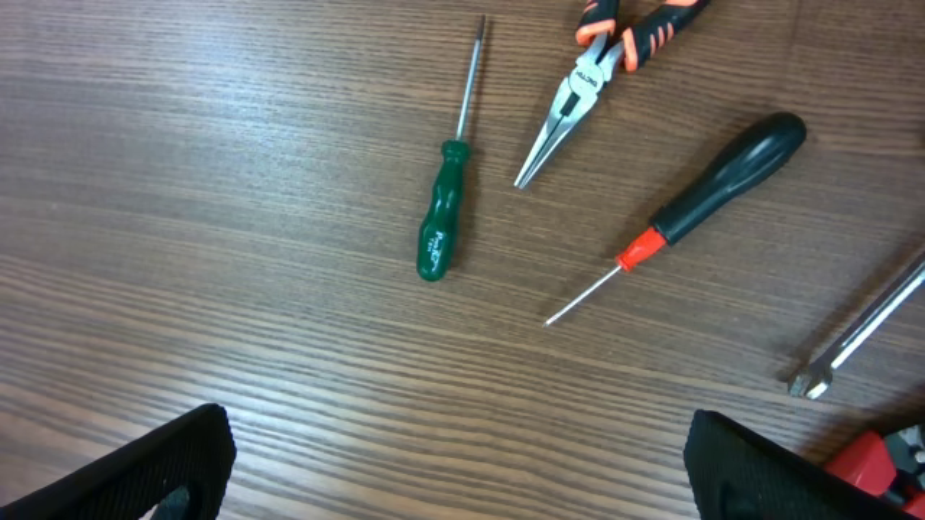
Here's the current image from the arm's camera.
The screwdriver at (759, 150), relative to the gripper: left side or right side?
Right.

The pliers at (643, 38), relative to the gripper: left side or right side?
Right.

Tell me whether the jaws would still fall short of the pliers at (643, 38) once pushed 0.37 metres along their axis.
No.

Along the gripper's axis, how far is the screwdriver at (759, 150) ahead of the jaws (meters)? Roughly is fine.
About 0.14 metres.

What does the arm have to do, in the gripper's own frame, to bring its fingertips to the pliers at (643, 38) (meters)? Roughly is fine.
0.08 metres right, 0.07 metres up and 0.17 metres forward.

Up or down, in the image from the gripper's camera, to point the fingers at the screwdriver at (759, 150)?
Up.

